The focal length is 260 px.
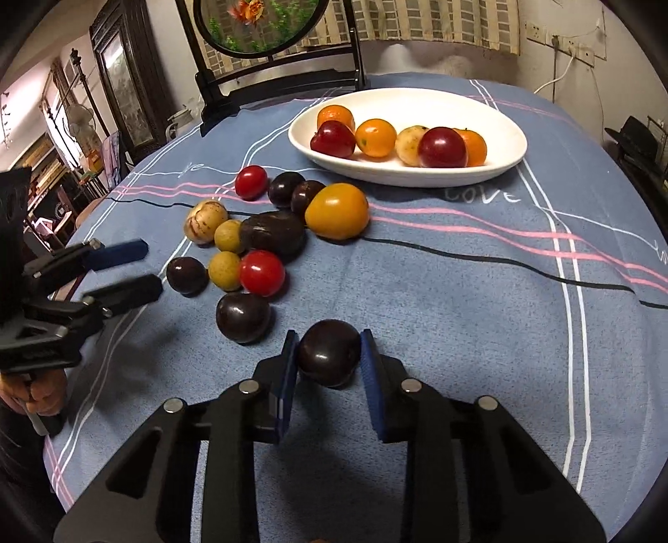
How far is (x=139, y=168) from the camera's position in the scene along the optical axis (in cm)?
39.1

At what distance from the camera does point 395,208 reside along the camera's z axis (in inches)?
7.11

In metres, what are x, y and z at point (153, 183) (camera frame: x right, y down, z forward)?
(-0.290, -0.146, 0.329)

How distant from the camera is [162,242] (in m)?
0.221

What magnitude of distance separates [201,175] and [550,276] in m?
0.367

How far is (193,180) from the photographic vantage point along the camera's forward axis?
279 mm

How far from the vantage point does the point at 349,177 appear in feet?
0.696

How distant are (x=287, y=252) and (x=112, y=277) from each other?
216 millimetres

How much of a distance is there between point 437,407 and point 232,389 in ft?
0.215

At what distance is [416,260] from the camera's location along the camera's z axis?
0.149 m

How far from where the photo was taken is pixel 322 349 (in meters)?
0.105

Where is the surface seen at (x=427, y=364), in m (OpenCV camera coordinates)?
(0.046, 0.043, 0.110)

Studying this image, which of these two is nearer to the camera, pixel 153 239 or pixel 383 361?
pixel 383 361

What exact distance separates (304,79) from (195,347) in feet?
1.606

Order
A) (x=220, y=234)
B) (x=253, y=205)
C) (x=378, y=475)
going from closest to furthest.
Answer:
(x=378, y=475)
(x=220, y=234)
(x=253, y=205)

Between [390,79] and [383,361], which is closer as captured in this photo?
[383,361]

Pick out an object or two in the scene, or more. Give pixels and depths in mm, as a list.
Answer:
- dark plum [329,355]: 104 mm
- white oval dish [513,125]: 191 mm

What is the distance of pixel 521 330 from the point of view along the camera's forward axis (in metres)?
0.106
